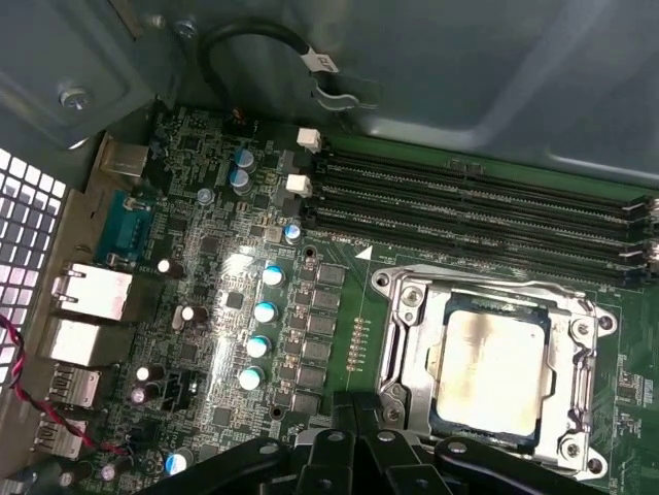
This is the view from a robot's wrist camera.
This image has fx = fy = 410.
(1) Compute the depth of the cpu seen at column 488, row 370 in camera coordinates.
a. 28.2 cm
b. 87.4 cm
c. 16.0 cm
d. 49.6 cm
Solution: c
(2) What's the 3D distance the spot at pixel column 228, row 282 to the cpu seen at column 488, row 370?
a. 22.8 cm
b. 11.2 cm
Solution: b
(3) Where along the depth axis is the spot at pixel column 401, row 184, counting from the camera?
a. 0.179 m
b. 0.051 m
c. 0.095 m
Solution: a
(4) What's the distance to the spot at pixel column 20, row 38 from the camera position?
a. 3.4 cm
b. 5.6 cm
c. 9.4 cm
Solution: c
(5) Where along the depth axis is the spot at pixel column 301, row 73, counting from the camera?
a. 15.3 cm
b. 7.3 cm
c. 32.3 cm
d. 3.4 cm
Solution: a
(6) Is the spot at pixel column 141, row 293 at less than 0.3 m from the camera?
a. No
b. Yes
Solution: b
